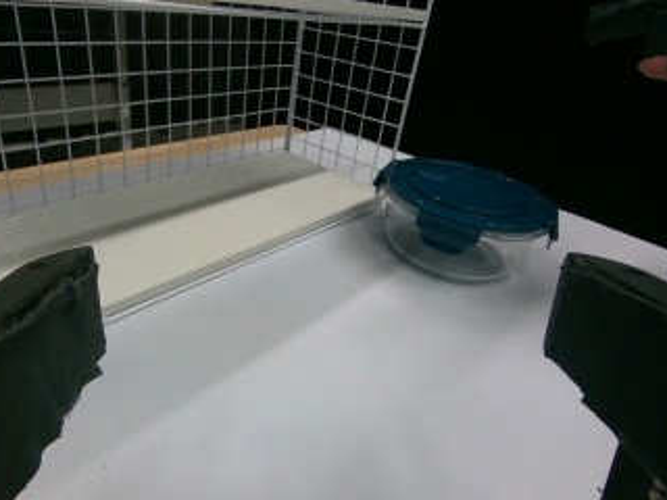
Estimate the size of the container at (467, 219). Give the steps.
Physical size ≈ 14.7 cm
Edges: (384, 219), (557, 219)
Size in the image = 557 − 384 = 173 px
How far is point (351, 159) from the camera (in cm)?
63.6
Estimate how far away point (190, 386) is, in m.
0.262
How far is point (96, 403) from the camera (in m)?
0.243
